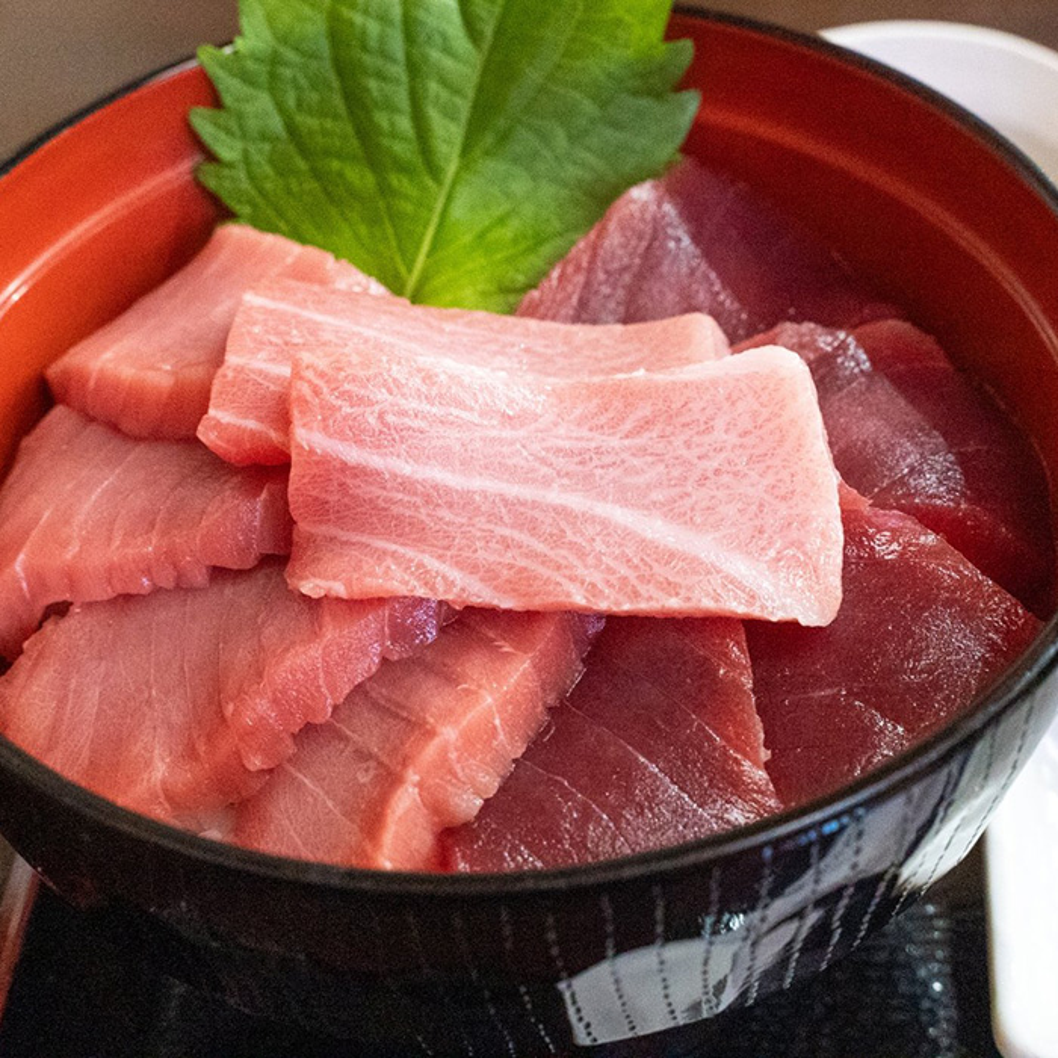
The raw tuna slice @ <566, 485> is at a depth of 23cm.
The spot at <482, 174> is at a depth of 30cm.
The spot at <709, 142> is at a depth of 30cm.
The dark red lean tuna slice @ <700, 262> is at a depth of 29cm.
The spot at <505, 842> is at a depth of 22cm.
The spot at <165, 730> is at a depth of 23cm.
